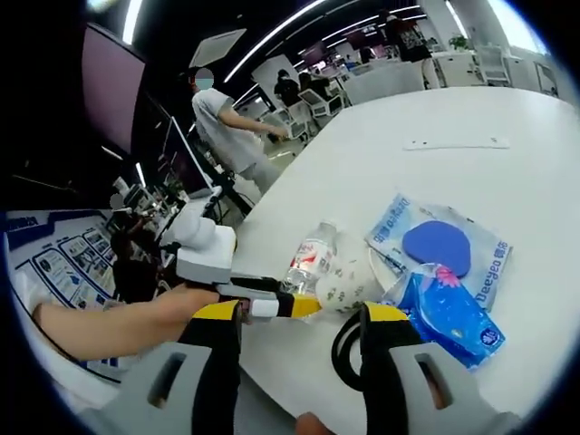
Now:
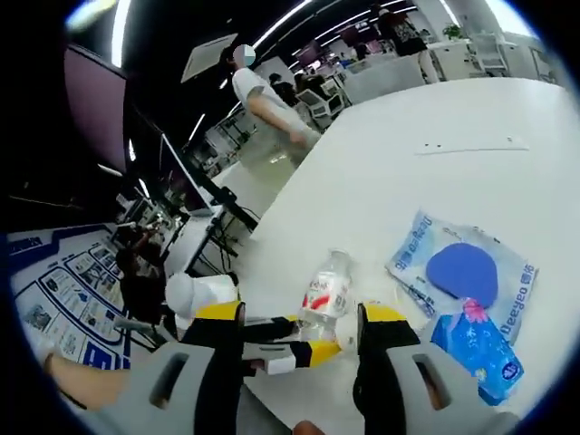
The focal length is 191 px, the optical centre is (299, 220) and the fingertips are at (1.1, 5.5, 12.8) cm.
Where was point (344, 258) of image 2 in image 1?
[330, 230]
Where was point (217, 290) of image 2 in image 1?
[221, 232]
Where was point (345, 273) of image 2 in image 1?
[331, 242]
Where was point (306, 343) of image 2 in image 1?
[290, 295]
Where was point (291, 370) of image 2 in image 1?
[273, 315]
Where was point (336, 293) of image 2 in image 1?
[321, 256]
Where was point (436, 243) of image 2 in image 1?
[412, 220]
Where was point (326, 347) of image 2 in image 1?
[308, 301]
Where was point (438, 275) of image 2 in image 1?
[413, 247]
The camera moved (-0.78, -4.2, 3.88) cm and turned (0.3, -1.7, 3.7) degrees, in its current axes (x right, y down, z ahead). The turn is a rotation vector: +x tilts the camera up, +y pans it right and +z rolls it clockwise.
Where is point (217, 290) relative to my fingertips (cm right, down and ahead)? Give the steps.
In image 1: (221, 232)
Lens distortion: too large to triangulate
Depth ≈ 16.3 cm
Right of the camera ≈ -7.8 cm
Down from the camera ≈ 6.7 cm
Offset = (right, down, depth) - fingertips = (-7.8, 6.7, 16.3) - (1.1, 5.5, 12.8) = (-8.9, 1.2, 3.5) cm
Between the fingers? no
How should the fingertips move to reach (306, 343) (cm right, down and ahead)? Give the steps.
In image 1: (290, 295)
Lens distortion: too large to triangulate
Depth ≈ 18.1 cm
Right of the camera ≈ 0.8 cm
Down from the camera ≈ 13.8 cm
Offset = (right, down, depth) - fingertips = (0.8, 13.8, 18.1) - (1.1, 5.5, 12.8) = (-0.3, 8.3, 5.3) cm
Between the fingers? no
